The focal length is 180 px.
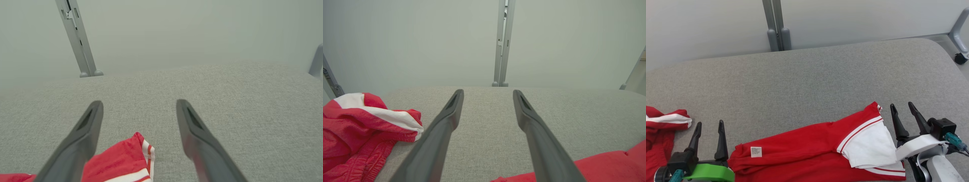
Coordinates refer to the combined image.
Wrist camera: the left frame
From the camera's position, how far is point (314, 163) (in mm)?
221

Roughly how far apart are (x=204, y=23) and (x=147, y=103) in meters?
0.524

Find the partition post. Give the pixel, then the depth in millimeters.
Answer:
(69,17), 665 millimeters

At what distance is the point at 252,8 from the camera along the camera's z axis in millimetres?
720

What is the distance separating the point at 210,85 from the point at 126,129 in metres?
0.184

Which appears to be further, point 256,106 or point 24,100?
point 24,100

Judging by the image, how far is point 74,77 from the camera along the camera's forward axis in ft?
2.594

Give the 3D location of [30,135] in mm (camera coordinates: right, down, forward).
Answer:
(-213, 73, 268)

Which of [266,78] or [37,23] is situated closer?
[266,78]

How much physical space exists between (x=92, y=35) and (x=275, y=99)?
647mm

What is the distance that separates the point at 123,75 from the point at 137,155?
0.852 ft

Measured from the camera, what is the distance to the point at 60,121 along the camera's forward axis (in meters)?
0.291

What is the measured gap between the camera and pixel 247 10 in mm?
721

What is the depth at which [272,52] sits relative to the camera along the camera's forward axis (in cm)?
82.5

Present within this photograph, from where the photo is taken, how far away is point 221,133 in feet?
0.854

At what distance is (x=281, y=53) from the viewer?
2.725 ft

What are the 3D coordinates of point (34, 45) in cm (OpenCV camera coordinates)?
(-53.7, -19.3, 70.2)
